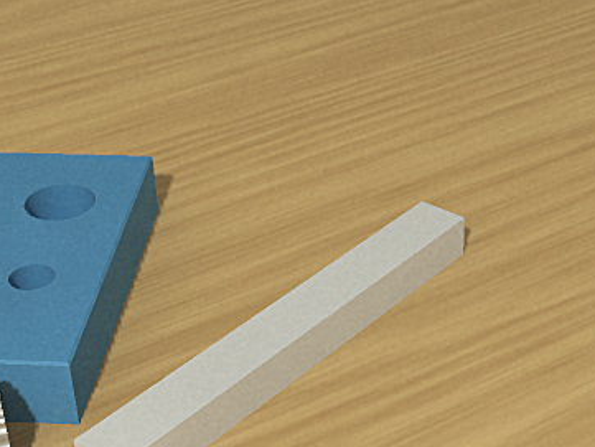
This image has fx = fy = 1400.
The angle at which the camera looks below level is 32°.
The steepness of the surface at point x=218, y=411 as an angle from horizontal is 90°.
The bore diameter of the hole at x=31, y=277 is 0.8 cm.
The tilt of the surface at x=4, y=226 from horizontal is 0°.
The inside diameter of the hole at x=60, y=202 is 1.4 cm.
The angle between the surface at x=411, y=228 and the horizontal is 0°.
